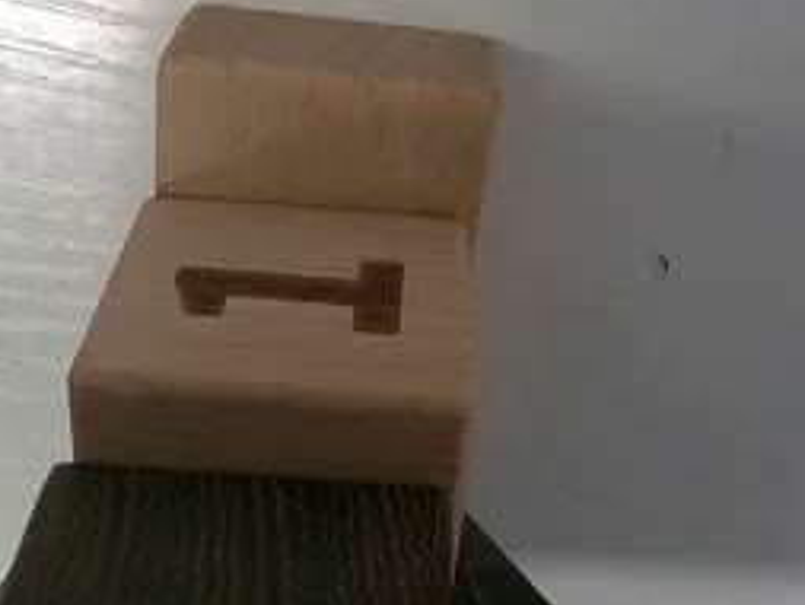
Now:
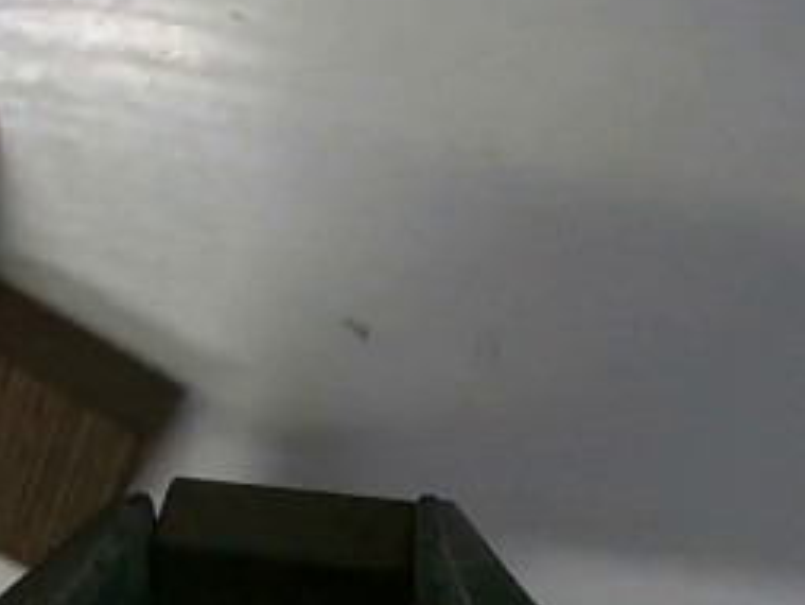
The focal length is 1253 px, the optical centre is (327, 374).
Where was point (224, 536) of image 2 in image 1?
moved
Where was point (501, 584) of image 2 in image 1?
on the gripper
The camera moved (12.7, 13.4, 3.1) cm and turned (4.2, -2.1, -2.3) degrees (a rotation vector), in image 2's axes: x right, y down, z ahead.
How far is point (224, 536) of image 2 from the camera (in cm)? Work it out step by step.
Match in image 1: it moved, so can't triangulate
Depth by eye ≈ 14.0 cm
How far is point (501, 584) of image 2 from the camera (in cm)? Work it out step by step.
Match in image 1: it moves with the camera, so can't triangulate
Depth by eye ≈ 11.5 cm
